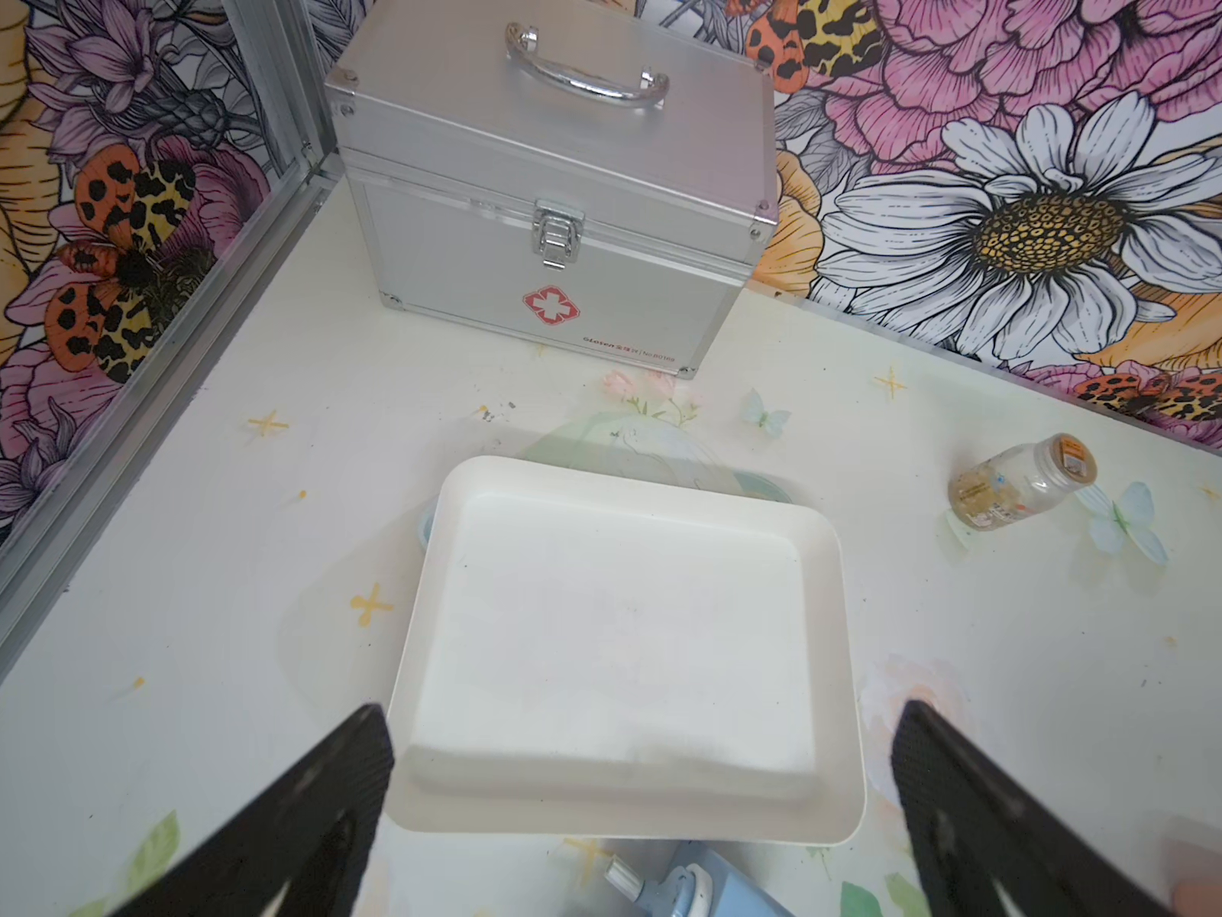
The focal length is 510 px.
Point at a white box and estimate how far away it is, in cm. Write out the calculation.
Pixel: (628, 819)
Edge pixels: (406, 642), (849, 659)
Size in the image = √((849 − 406)² + (659 − 642)²) = 443 px
Actual size ≈ 27.4 cm
Distance from the camera = focal length × actual size / size in the image = 510 × 27.4 / 443 = 31.5 cm
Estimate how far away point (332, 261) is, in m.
0.396
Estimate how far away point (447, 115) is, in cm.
27.1
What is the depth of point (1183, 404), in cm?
54.7
